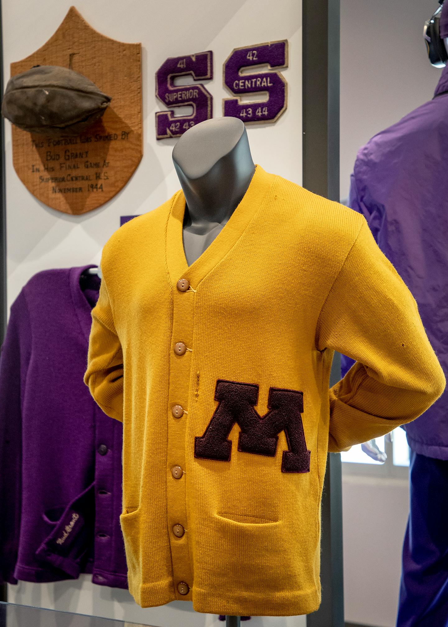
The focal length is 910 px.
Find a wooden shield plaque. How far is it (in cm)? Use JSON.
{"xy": [97, 145], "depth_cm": 217.4}
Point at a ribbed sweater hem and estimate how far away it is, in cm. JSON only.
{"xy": [233, 604], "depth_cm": 141.7}
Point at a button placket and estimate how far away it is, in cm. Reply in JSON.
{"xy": [179, 435], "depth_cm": 144.9}
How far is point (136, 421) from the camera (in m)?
1.53
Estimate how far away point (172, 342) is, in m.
1.46
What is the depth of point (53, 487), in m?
2.08
